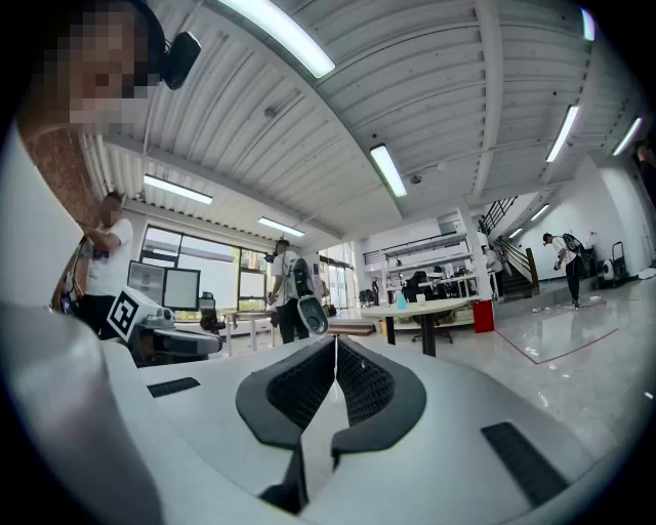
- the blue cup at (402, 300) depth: 1.22 meters
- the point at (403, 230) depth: 7.34 meters
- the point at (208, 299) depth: 2.88 meters
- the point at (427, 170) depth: 2.33 meters
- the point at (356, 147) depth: 1.75 meters
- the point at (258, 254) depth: 4.82 meters
